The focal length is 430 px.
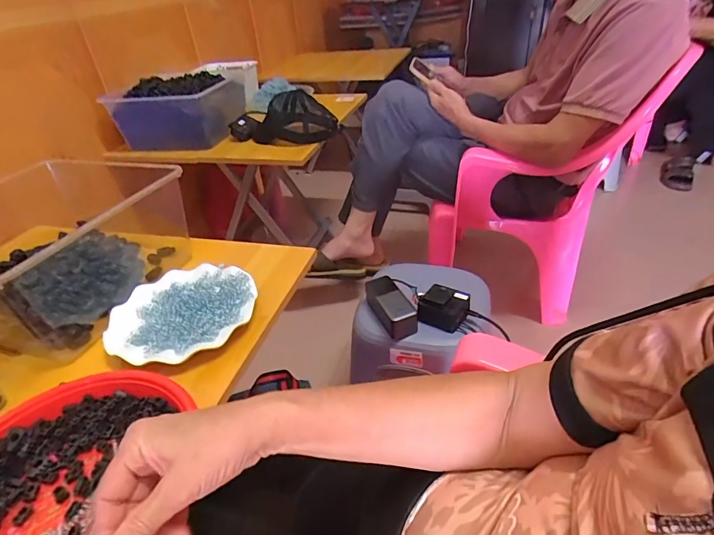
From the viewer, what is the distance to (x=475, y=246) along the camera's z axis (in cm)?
179.3

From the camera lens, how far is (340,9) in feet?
8.228

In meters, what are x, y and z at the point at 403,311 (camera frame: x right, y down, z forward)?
(0.085, 0.080, 0.780)

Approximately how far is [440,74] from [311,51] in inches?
68.16

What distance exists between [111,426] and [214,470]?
213 mm

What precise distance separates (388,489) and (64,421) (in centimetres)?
34.1

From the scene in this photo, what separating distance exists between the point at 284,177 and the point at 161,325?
1.151 m

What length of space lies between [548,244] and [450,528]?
977 mm

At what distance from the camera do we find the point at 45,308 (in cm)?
57.4

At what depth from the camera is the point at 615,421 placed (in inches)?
10.23

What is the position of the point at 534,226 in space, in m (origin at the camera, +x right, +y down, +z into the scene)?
(0.461, -0.106, 1.103)

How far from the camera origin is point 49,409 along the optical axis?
1.491 feet

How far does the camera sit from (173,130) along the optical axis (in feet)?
3.665

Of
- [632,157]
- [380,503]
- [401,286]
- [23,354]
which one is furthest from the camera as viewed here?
[632,157]

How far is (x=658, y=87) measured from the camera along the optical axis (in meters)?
0.822

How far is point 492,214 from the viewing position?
1093 mm

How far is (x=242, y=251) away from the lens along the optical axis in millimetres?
715

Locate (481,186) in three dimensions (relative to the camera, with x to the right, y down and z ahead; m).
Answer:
(0.299, -0.195, 1.021)

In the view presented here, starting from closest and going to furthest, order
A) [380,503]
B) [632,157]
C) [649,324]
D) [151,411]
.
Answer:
1. [649,324]
2. [380,503]
3. [151,411]
4. [632,157]

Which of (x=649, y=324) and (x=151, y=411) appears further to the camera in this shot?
(x=151, y=411)

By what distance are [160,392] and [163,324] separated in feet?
0.364

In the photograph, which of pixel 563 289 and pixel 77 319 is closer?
pixel 77 319

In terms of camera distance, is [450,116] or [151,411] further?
[450,116]
